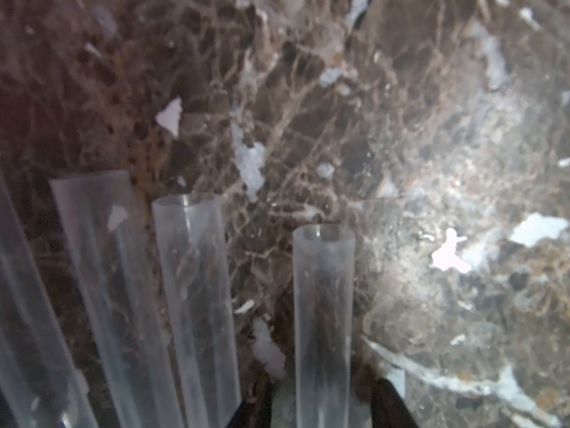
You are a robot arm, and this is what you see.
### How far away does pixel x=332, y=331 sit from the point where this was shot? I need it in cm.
9 cm

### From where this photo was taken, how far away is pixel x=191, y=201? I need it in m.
0.09 m

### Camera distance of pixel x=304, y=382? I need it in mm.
93 mm

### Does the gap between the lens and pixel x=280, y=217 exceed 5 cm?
Yep

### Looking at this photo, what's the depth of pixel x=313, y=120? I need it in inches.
3 in

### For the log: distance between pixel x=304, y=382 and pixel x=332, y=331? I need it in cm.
2 cm

